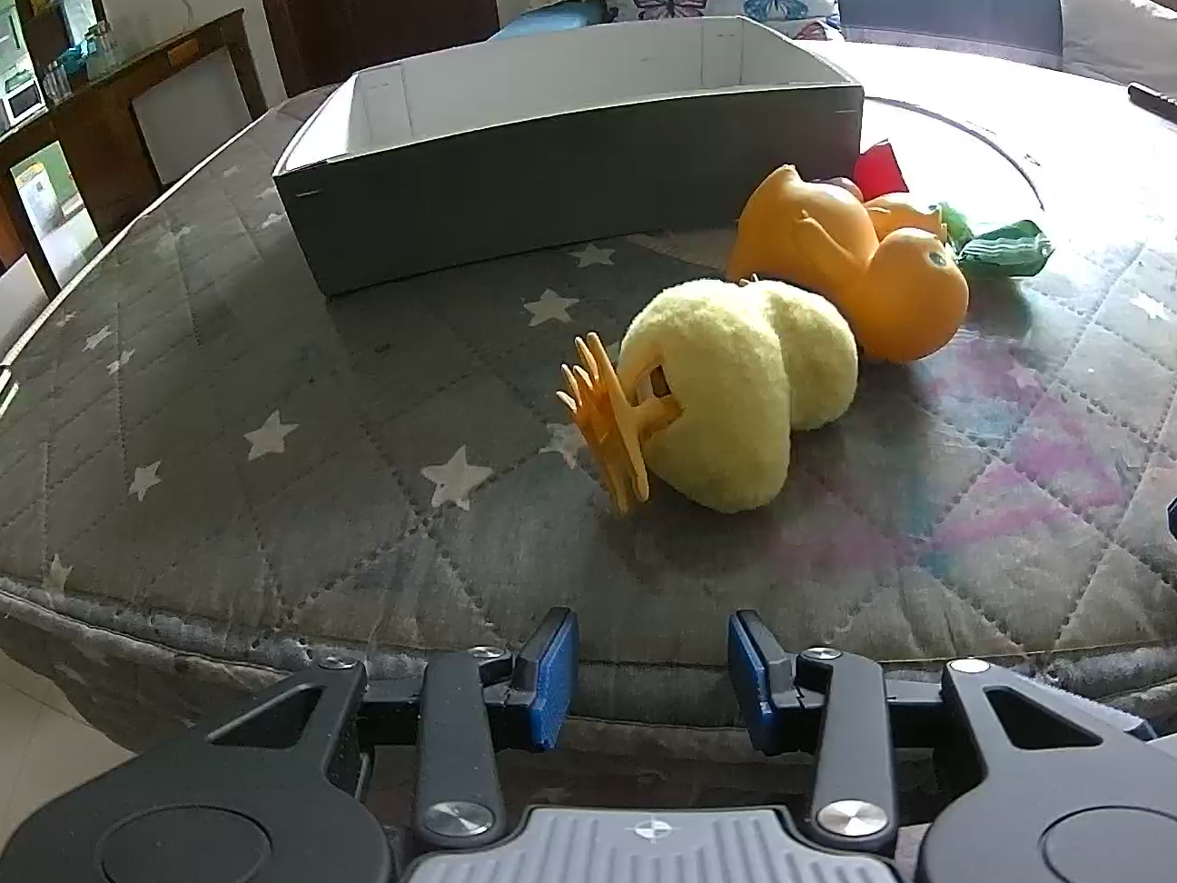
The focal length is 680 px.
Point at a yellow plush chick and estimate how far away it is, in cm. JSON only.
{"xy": [724, 370], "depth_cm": 17.2}
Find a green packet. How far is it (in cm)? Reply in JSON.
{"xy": [1012, 251], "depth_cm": 25.2}
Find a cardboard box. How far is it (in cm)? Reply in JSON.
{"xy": [492, 148], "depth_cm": 26.3}
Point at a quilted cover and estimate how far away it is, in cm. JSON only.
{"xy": [230, 476], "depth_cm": 22.5}
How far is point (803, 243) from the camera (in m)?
0.23
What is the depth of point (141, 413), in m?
0.26
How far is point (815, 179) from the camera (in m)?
0.31
